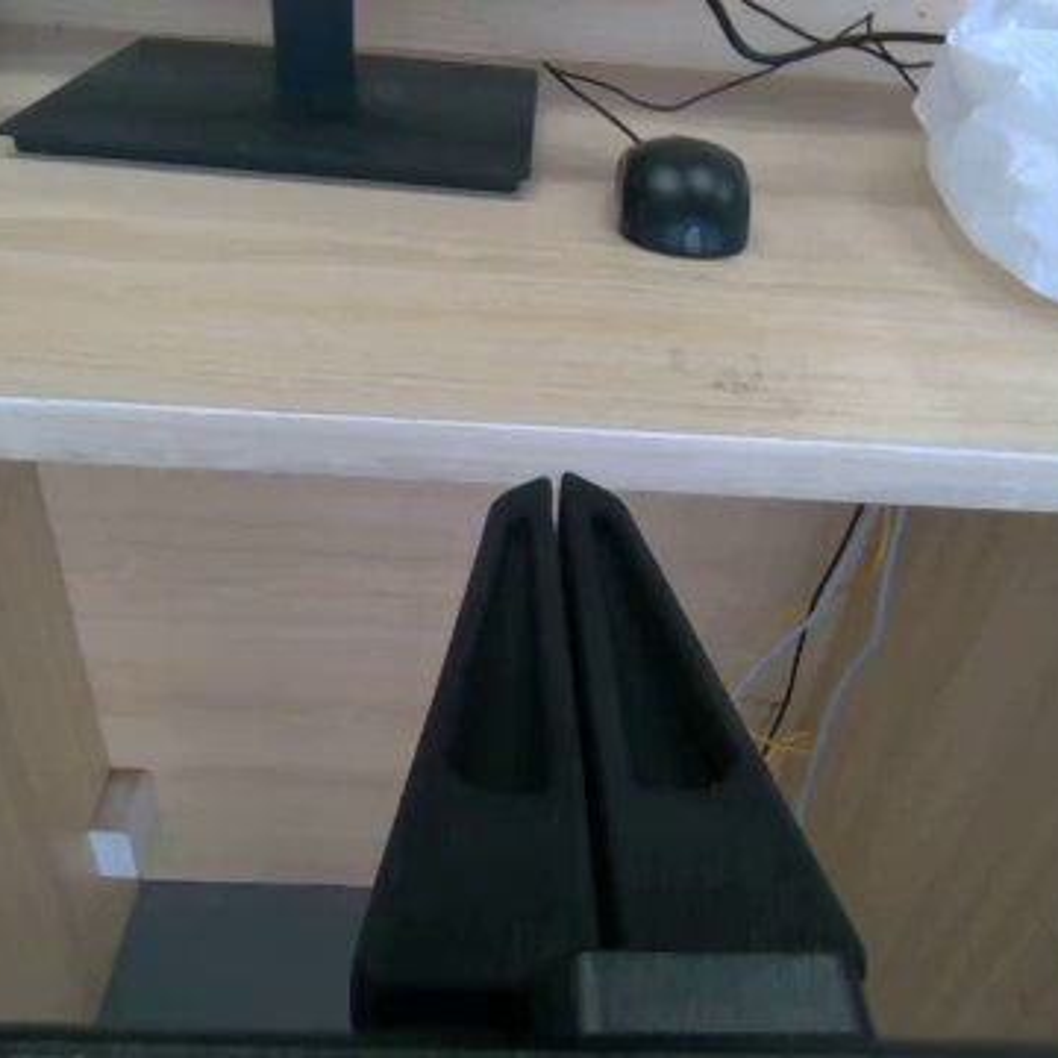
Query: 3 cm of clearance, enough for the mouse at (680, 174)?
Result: No
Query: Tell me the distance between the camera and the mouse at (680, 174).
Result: 35.5 cm
